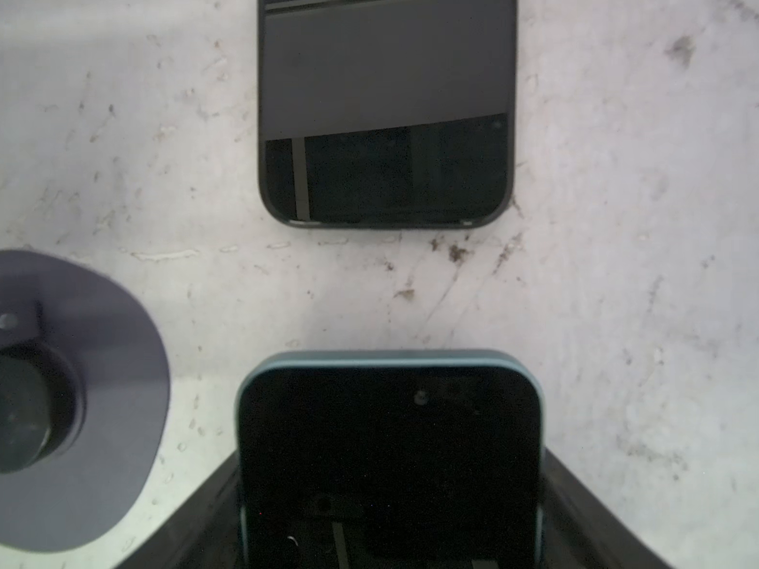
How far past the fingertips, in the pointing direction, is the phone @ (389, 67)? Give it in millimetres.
43 millimetres

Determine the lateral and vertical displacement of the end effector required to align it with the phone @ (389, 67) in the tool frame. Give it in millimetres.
right 3 millimetres, up 93 millimetres

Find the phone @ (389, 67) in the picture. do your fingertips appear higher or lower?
lower

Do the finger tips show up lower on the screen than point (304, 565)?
no

